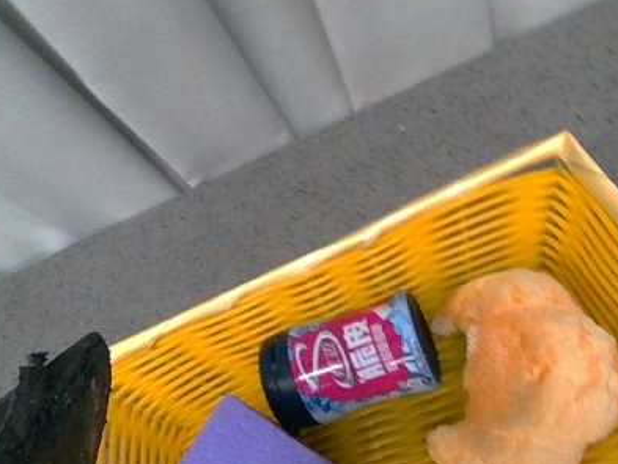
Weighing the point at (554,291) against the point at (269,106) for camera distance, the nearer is the point at (554,291).
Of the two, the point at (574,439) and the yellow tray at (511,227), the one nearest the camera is the point at (574,439).
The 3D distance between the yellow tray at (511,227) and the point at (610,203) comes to 50 millimeters.
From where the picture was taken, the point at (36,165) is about 386 millimeters away.
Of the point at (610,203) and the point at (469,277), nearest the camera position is the point at (610,203).
